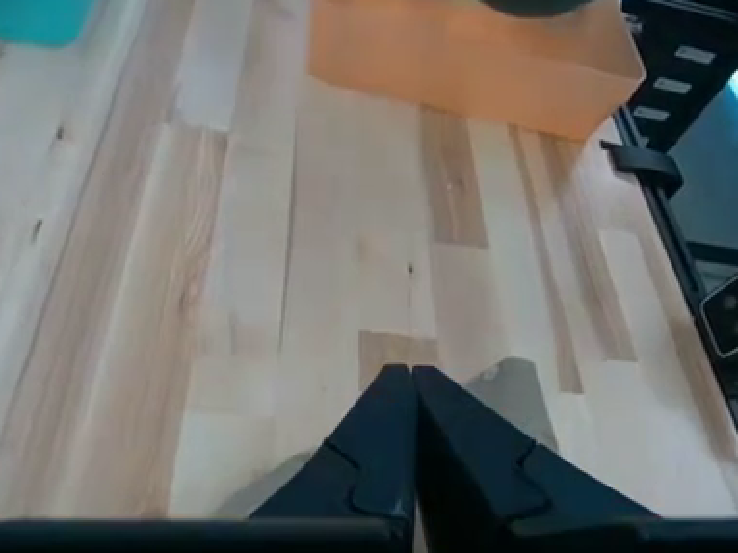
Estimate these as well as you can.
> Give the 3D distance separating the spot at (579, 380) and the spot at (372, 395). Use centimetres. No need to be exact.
They're about 31 centimetres apart.
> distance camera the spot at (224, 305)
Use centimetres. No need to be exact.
Maybe 34 centimetres.
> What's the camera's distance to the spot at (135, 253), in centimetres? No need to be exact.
Approximately 35 centimetres.
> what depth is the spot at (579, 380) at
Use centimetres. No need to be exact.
About 37 centimetres.
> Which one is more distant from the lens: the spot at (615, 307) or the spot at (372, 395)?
The spot at (615, 307) is more distant.
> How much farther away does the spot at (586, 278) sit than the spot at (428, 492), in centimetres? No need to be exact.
About 34 centimetres further away.
